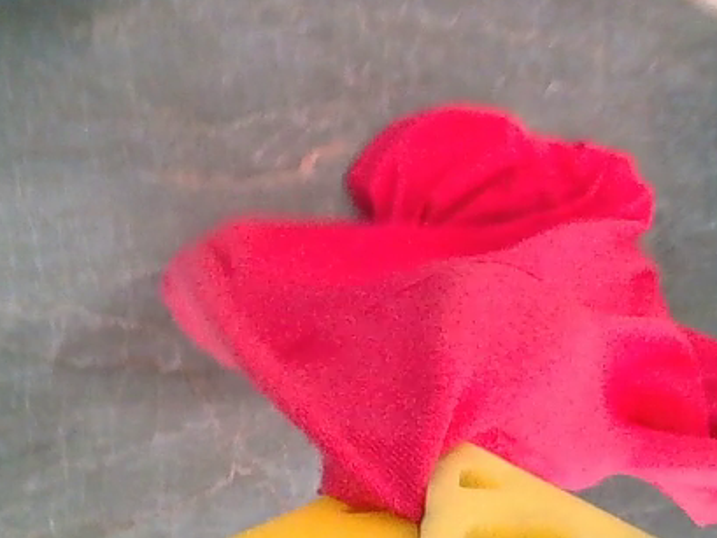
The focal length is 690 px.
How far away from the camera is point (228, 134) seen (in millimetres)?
404

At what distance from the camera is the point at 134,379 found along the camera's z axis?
14.53 inches

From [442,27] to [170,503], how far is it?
13.78 inches

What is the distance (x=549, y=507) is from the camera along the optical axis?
2.88 inches

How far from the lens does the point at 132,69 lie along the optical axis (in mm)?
384

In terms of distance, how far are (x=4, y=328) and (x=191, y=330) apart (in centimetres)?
8.7

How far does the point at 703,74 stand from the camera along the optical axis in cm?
60.5

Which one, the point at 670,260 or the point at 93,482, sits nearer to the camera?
the point at 93,482

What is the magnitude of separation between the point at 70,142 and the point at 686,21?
1.760 feet

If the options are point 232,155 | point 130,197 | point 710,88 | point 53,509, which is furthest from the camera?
point 710,88

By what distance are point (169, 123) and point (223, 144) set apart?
0.104 feet

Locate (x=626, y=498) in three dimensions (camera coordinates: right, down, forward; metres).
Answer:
(0.200, 0.171, 0.506)

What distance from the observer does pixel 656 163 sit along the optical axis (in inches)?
22.16

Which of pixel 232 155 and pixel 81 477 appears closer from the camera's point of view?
pixel 81 477

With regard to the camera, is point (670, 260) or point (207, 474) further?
point (670, 260)

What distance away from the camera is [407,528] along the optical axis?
0.076 meters

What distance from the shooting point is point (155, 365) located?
0.375 metres

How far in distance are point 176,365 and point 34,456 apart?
0.077 meters

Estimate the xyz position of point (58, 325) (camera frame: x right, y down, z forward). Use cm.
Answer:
(-14.9, 2.7, 35.6)

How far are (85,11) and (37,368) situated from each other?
190mm

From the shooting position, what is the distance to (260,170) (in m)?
0.411

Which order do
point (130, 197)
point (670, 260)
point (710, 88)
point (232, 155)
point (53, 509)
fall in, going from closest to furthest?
point (53, 509) → point (130, 197) → point (232, 155) → point (670, 260) → point (710, 88)

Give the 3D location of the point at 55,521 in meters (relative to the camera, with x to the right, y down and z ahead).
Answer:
(-0.145, 0.121, 0.348)
